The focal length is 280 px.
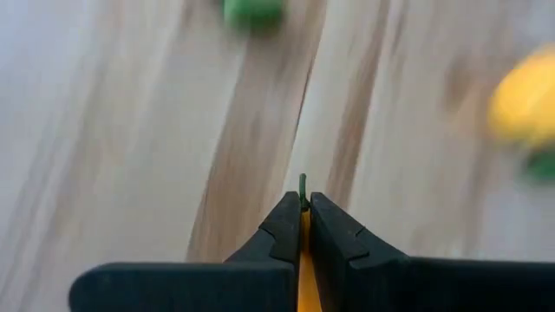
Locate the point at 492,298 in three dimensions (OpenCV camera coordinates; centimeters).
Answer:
(2.8, 1.8, 3.6)

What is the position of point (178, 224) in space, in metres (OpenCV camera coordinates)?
(-0.056, 0.037, 0.155)

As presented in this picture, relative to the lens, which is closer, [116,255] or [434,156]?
[116,255]

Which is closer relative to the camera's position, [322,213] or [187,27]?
[322,213]

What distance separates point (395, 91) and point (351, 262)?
0.544ft

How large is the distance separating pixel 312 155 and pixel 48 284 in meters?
0.156

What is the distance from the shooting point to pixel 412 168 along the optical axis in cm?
19.0

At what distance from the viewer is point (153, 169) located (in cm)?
15.6

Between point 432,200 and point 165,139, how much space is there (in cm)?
17.6

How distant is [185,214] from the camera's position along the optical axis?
157 mm

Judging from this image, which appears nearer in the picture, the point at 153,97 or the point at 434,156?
the point at 153,97

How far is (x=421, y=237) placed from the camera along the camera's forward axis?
185 millimetres

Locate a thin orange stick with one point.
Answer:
[303, 259]

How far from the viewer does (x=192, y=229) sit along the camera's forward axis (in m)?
0.157

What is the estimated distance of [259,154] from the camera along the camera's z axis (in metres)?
0.169

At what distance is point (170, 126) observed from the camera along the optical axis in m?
0.160

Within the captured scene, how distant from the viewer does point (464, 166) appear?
0.651 ft

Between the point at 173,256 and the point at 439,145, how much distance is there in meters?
0.187
